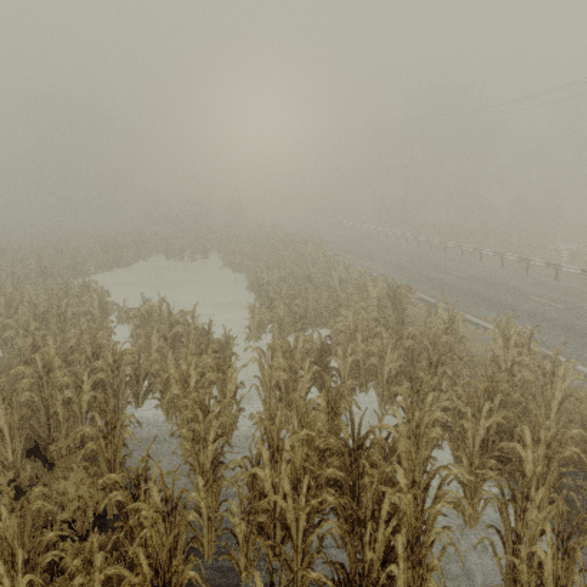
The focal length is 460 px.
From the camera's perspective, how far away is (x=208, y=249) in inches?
1324

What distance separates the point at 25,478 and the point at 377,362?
21.2ft

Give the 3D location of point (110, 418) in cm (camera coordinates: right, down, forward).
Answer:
(-259, 175, 670)

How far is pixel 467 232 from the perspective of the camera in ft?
107

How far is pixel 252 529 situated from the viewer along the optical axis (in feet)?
18.3

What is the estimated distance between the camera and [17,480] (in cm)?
752

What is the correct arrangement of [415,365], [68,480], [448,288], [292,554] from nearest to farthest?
[292,554] < [68,480] < [415,365] < [448,288]

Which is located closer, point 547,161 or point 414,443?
point 414,443

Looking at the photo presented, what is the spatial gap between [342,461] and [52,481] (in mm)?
4689

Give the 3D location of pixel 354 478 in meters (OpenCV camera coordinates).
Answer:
(0.80, 2.38, 6.10)

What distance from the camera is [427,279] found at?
21228 millimetres

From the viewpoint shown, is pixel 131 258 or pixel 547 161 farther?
pixel 547 161

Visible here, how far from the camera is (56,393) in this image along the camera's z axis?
324 inches

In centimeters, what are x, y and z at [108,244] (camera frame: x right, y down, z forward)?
(-1220, -335, 3030)

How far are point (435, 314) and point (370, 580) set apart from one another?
27.8ft

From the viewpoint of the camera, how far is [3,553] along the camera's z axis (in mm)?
5778

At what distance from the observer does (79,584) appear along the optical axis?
482cm

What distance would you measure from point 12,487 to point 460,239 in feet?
98.4

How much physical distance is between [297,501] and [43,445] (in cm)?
538

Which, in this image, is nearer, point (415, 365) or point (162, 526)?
point (162, 526)

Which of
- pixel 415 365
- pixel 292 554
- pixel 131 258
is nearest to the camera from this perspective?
pixel 292 554
